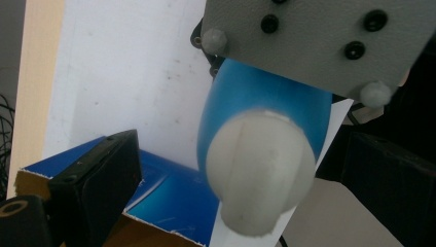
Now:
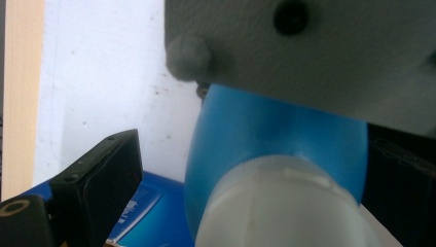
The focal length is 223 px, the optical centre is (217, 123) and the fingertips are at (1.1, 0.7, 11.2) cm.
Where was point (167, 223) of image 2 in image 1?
[173, 200]
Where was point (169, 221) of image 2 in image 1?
[174, 199]
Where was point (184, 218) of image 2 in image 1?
[189, 198]
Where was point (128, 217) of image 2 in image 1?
[136, 191]
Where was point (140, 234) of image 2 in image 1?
[148, 207]
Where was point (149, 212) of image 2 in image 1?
[156, 189]
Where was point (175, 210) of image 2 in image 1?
[180, 190]
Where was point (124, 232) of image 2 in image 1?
[134, 203]
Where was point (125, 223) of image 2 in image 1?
[135, 196]
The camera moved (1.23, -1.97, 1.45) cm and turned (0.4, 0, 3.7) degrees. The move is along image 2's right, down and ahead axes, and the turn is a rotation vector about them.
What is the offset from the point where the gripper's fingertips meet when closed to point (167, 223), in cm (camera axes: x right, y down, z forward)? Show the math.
Match in image 1: (173, 200)
Lens distortion: small, but the parallax is too slight for a reliable depth
Estimated depth ≈ 29.8 cm
Right of the camera = (x - centre x) × depth / focal length = (167 - 217) × 29.8 / 223 = -6.7 cm
Down from the camera = (y - centre y) × depth / focal length = (223 - 123) × 29.8 / 223 = 13.4 cm
Offset = (right, down, depth) - fingertips = (-6.7, 13.4, 29.8) - (1.1, 0.7, 11.2) = (-7.8, 12.7, 18.6) cm
Between the fingers? no
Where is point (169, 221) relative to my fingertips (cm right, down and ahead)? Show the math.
Match in image 1: (174, 199)
Lens distortion: small
Without the rotation = (174, 199) rotated by (-0.4, 0, -3.7) degrees = (179, 203)
Disparity in y = 203 - 221 = -18 px
Pixels from centre = 203 - 123 = 80 px
Depth = (focal length × move down - pixels from centre × move ahead) / disparity = (223 × (-1.97) - 80 × 1.45) / (-18) = (-439.31 - 116) / (-18) = -555.31 / (-18) = 30.9 cm
Right of the camera ≈ -6.7 cm
Down from the camera ≈ 13.7 cm
Offset = (right, down, depth) - fingertips = (-6.7, 13.7, 30.9) - (1.1, 0.7, 11.2) = (-7.8, 13.0, 19.7) cm
Between the fingers? no
